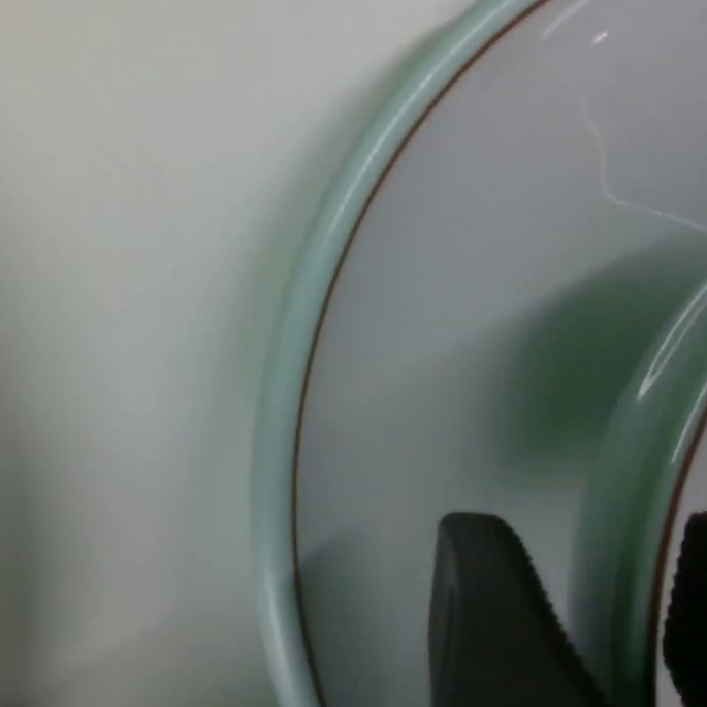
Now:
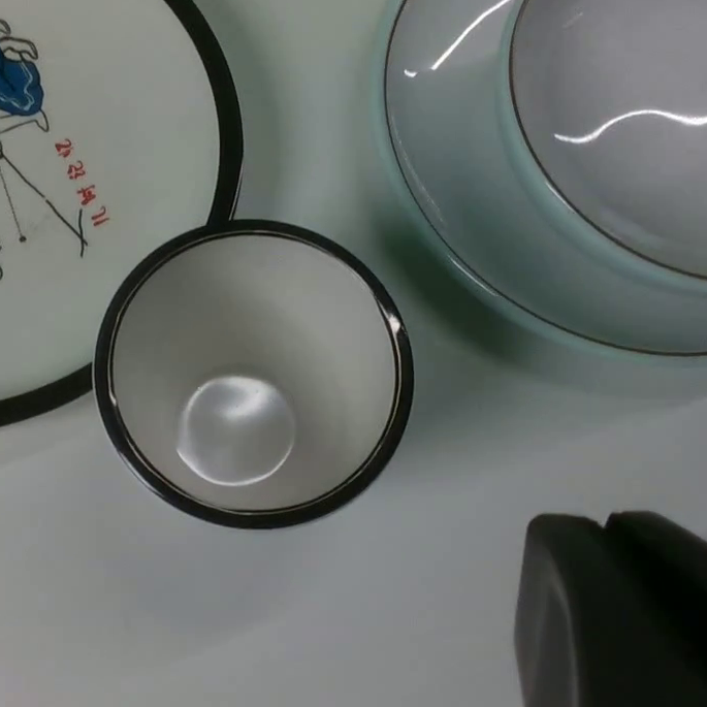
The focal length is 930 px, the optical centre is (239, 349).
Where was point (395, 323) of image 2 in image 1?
out of view
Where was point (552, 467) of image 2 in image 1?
out of view
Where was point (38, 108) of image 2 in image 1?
out of view
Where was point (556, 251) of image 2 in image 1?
out of view
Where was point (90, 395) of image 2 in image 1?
out of view
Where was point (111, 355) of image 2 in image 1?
out of view
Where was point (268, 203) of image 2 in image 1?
out of view
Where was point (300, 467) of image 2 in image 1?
out of view
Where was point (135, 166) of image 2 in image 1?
out of view
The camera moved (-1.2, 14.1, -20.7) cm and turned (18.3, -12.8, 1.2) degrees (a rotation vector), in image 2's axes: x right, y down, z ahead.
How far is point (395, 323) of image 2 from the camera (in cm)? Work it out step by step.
In image 1: out of view, so can't triangulate
Depth by eye ~ 22.6 cm
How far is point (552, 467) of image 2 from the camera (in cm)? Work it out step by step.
In image 1: out of view, so can't triangulate
Depth by eye ~ 29.7 cm
